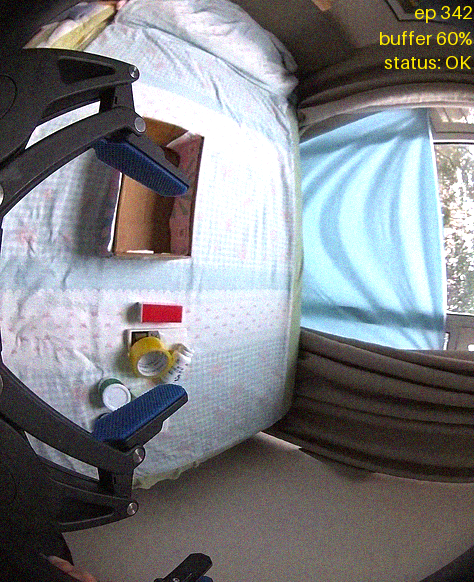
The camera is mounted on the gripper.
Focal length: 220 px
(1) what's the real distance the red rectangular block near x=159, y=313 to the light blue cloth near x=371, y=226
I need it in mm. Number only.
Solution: 964
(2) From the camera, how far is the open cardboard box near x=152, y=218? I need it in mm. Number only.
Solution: 532
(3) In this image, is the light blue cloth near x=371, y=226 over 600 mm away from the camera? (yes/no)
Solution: Yes.
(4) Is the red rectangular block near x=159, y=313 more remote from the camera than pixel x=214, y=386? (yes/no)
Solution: No.
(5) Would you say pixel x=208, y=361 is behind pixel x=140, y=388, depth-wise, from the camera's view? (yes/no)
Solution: Yes.
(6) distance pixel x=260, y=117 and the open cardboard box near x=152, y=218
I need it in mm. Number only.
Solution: 779
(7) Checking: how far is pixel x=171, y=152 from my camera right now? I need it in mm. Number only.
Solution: 525
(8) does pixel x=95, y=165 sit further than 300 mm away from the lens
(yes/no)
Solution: Yes.
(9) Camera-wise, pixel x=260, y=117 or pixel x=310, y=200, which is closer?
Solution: pixel x=260, y=117
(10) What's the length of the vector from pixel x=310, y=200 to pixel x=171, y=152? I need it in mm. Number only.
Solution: 818
